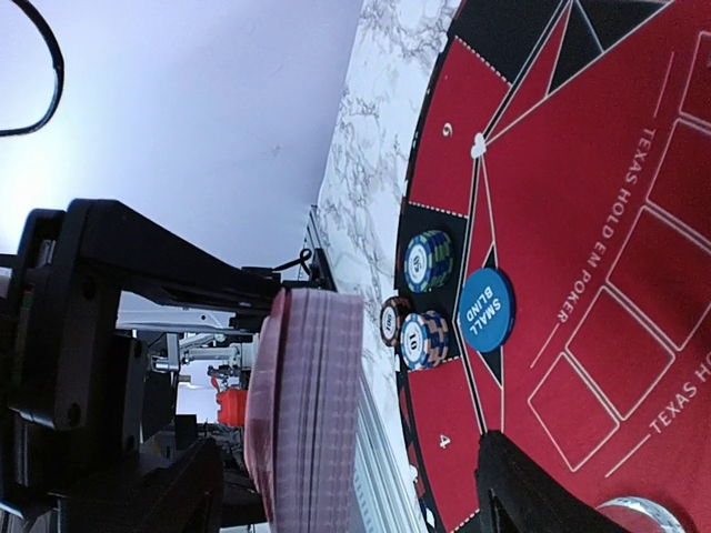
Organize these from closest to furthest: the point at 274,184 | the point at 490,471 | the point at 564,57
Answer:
the point at 490,471, the point at 564,57, the point at 274,184

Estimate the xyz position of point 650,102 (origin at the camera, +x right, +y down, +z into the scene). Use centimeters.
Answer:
(12.0, -6.3, 10.9)

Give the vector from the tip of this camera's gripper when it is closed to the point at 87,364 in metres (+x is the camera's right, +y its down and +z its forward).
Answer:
(-0.083, -0.020, 0.005)

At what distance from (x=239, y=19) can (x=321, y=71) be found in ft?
0.509

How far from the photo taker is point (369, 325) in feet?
1.290

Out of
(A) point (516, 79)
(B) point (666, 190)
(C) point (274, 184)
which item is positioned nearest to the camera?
(B) point (666, 190)

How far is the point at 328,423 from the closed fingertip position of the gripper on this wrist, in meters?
0.021

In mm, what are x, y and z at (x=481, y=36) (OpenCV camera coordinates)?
(91, -153, 216)

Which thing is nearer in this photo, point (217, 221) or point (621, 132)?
point (621, 132)

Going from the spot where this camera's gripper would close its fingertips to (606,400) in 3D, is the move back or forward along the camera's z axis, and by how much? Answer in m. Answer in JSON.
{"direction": "forward", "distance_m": 0.032}

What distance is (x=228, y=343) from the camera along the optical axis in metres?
1.377

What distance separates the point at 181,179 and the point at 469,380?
0.602m

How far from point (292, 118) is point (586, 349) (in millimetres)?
570

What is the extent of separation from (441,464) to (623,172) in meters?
0.216

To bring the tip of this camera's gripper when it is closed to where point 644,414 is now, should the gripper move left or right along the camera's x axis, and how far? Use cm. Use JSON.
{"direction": "right", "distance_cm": 11.2}

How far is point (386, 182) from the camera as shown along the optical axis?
0.374 meters

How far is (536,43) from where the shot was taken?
0.169 meters

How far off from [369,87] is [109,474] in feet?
1.484

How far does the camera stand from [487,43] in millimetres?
211

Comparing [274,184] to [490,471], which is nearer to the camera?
[490,471]

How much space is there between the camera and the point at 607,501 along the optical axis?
0.369 feet

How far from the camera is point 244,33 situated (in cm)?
49.4

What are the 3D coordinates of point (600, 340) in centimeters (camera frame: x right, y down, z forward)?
(10.6, 3.2, 13.3)

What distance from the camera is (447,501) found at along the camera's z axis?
0.223 metres

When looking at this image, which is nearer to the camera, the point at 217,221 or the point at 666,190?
the point at 666,190

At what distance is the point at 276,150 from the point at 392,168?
33.7cm

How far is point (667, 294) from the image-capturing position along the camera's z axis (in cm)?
10.5
